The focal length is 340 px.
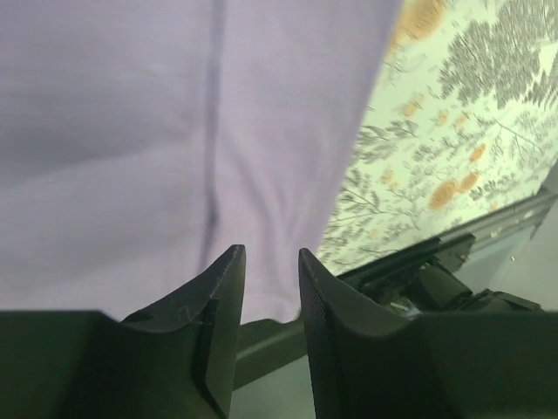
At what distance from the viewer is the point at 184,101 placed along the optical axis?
18.7 centimetres

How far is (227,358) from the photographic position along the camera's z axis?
0.097m

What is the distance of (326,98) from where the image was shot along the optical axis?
0.230m

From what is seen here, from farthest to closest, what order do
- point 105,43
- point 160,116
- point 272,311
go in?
point 272,311, point 160,116, point 105,43

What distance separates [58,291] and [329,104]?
215 mm

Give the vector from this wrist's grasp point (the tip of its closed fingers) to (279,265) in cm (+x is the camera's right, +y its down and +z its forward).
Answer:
(0.8, 3.0, 15.8)

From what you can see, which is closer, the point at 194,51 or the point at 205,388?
the point at 205,388

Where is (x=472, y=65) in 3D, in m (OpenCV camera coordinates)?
(0.167, -0.122, 0.281)

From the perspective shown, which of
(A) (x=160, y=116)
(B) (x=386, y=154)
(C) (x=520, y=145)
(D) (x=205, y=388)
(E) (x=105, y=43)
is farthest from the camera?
(C) (x=520, y=145)

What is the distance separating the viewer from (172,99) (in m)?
0.183

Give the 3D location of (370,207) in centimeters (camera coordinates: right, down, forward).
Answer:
(9.2, -0.5, 32.2)

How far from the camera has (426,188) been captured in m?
0.351

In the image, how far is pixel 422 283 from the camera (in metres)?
0.417

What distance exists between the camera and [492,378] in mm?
30

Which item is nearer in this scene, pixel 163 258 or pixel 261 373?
pixel 163 258

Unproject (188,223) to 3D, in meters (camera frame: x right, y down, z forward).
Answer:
(-0.057, 0.008, 0.234)

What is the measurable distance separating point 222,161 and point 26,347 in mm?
194

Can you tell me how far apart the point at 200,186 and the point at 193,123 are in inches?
1.69

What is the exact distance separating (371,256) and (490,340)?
0.356 meters

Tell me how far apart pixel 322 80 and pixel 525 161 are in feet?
1.155

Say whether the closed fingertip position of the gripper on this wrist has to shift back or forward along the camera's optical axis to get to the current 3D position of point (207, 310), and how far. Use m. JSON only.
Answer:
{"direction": "back", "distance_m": 0.070}

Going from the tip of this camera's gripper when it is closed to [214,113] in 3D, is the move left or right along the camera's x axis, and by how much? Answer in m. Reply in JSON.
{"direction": "left", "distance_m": 0.032}

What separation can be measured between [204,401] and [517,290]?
2.450 ft

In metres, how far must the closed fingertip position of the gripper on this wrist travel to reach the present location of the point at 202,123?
0.094

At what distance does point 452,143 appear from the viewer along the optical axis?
32.7 cm

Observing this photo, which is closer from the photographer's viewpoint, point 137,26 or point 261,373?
point 137,26

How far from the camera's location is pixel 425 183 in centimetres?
34.4
